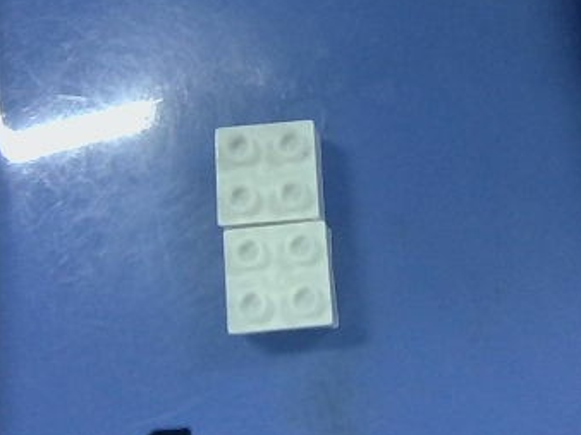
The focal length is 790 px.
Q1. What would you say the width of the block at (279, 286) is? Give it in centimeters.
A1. Close to 3.2 centimeters.

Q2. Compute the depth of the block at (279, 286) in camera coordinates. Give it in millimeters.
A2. The depth is 239 millimeters.

